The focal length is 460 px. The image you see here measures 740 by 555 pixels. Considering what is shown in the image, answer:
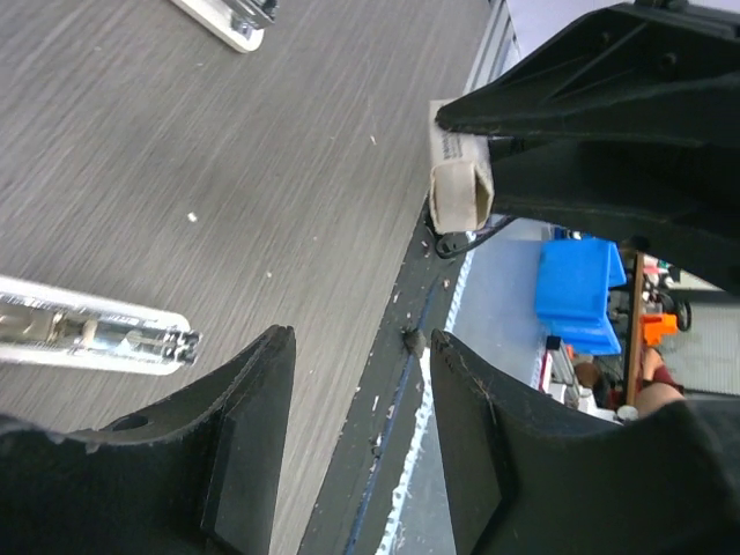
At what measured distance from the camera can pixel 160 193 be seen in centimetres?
22.3

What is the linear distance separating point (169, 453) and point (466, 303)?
0.499 meters

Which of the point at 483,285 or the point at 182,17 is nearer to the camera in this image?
the point at 182,17

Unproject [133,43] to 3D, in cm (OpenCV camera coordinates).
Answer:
(-11.1, -11.1, 21.0)

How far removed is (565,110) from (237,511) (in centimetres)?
15.5

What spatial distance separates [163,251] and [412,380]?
271 mm

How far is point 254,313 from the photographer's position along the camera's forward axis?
274 millimetres

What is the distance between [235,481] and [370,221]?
304mm

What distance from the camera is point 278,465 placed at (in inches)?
4.81

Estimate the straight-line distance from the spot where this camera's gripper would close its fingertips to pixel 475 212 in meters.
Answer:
0.060

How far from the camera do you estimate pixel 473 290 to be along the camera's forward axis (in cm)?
55.1

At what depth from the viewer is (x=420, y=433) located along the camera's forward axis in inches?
17.46

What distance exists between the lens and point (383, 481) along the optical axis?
0.392 m

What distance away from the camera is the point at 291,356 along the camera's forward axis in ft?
0.465

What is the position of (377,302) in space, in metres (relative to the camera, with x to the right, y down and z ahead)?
(0.005, 0.019, 0.383)

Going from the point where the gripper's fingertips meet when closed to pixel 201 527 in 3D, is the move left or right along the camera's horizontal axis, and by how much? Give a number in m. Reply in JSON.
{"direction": "left", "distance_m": 0.023}

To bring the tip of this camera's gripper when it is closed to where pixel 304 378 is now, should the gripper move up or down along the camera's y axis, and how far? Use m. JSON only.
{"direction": "down", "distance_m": 0.049}

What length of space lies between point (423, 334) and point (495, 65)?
39.6 cm

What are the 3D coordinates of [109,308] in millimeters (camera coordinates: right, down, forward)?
(-112, 12, 192)

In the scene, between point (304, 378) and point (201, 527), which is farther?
point (304, 378)

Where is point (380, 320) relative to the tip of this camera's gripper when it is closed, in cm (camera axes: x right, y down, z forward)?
(1.2, 1.7, 23.9)

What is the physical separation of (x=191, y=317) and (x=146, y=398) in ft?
0.148

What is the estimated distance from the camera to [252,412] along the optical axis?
3.70 inches

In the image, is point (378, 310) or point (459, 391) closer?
point (459, 391)

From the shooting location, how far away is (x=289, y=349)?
0.138 meters

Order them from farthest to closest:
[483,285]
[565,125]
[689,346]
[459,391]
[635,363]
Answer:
[689,346], [635,363], [483,285], [565,125], [459,391]

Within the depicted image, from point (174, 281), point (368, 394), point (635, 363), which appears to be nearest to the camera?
point (174, 281)
